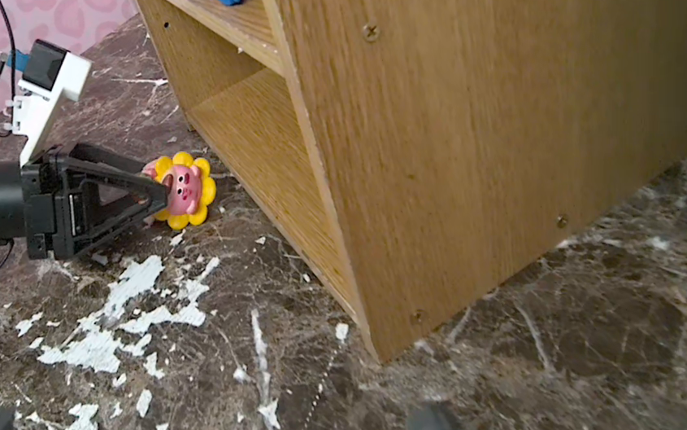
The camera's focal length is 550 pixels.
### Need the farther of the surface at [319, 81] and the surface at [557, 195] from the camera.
surface at [557, 195]

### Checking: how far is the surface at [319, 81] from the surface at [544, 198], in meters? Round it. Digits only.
0.16

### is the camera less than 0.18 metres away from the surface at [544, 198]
no

